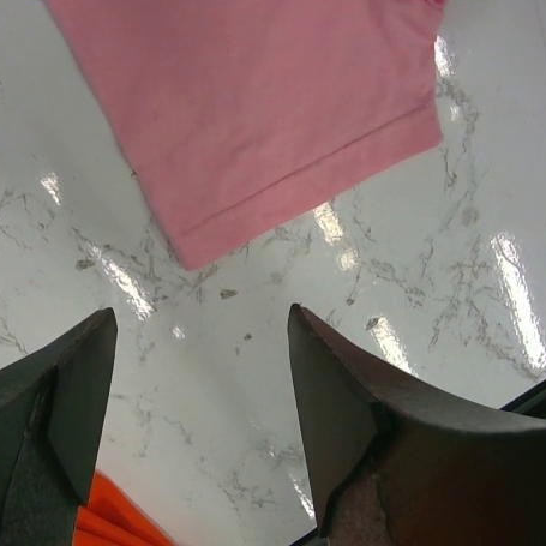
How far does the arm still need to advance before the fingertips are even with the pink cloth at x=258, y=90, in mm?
About 147 millimetres, forward only.

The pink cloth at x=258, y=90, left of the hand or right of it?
It's right for the pink cloth at x=258, y=90.

